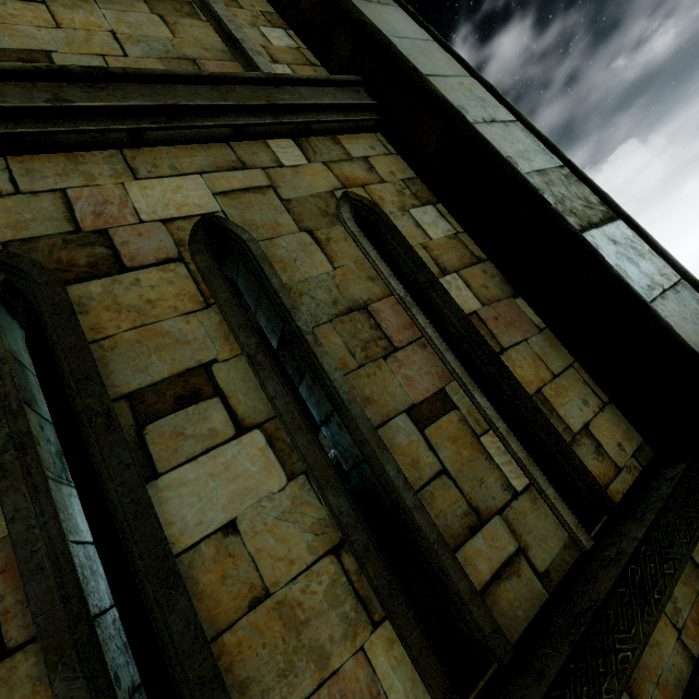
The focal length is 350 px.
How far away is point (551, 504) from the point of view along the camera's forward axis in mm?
1782

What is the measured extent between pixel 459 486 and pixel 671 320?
5.20 feet

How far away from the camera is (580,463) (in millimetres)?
1945

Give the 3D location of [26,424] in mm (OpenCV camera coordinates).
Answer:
(-1206, 279, 1306)

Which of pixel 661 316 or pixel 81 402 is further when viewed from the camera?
pixel 661 316

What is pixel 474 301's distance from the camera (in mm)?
2379

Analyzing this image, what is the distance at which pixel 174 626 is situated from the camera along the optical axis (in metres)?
1.13

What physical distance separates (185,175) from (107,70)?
28.6 inches

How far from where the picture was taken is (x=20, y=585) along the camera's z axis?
109 cm

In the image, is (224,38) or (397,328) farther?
(224,38)

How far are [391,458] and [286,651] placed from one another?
796 millimetres

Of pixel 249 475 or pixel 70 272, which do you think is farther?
pixel 70 272

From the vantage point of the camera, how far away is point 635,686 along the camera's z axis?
4.93ft

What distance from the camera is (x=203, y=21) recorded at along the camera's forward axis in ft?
10.1

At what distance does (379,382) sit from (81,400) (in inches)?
51.2

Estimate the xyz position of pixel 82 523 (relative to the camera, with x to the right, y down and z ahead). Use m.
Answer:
(-1.06, 0.69, 1.39)

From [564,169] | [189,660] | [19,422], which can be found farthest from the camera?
[564,169]

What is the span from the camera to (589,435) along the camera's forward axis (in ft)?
6.94

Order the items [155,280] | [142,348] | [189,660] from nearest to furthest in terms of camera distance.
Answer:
[189,660]
[142,348]
[155,280]

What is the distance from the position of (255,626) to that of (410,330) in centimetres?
154

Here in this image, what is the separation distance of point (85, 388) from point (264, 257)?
1057 millimetres

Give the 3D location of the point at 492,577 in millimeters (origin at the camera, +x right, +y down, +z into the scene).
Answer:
(628, 1003, 1539)

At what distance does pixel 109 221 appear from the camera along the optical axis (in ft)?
5.96
